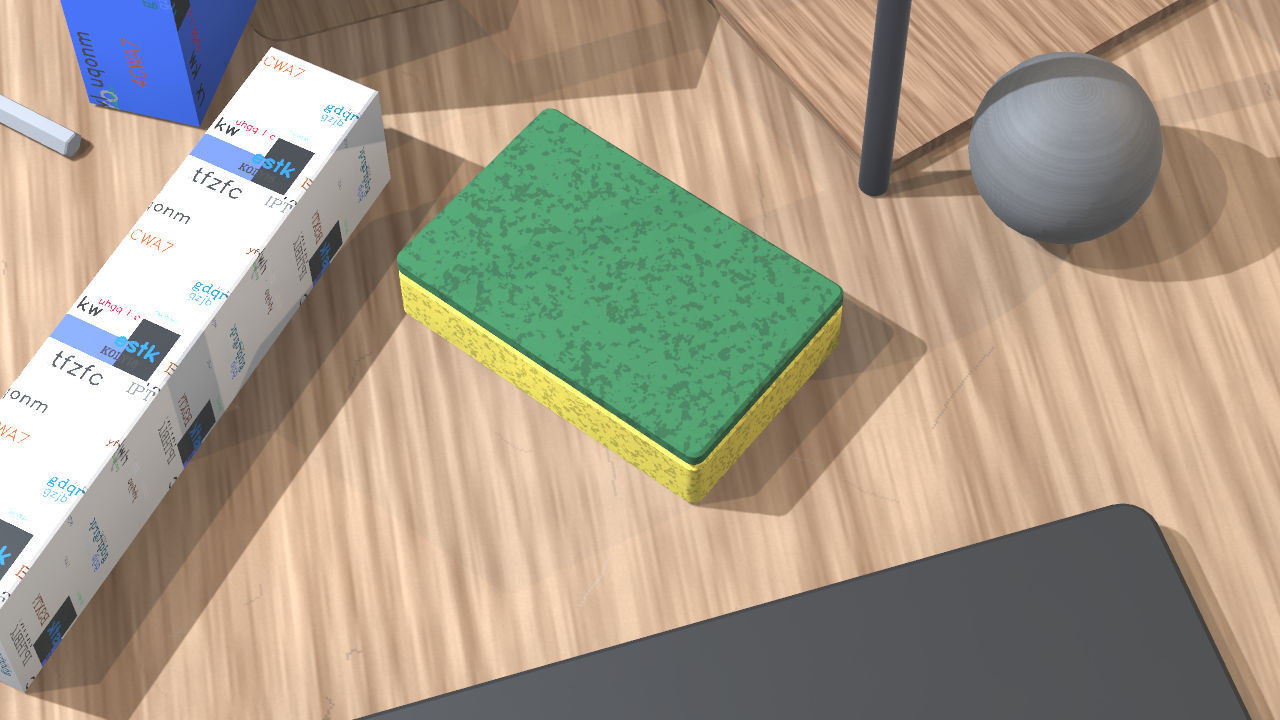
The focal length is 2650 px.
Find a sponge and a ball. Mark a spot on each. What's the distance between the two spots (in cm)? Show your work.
Sponge: pixel (621, 302), depth ≈ 75.7 cm
Ball: pixel (1065, 147), depth ≈ 75.7 cm
Gap in the image plane ≈ 13.4 cm
Depth gap = 75.7 - 75.7 = 0.0 cm
Distance = sqrt(gap in the image plane^2 + depth gap^2) = sqrt(13.4^2 + 0.0^2) = 13.4 cm
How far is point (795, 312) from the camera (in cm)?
75.5
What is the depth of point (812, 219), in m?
0.807
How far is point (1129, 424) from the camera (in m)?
0.767
